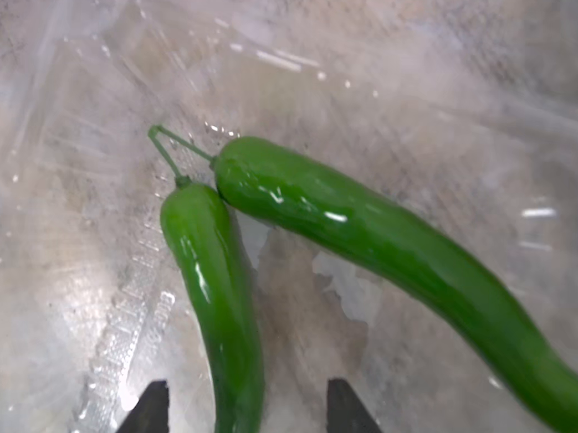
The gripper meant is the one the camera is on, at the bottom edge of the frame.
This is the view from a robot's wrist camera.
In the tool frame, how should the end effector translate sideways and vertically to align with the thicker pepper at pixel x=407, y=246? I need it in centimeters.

Right 3.6 centimeters and up 4.0 centimeters

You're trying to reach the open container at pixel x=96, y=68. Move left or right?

Left

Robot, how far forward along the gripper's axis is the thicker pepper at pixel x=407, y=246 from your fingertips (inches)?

0.4 inches

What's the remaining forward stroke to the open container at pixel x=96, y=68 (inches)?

3.2 inches

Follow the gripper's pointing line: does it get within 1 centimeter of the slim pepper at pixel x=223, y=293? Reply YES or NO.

NO

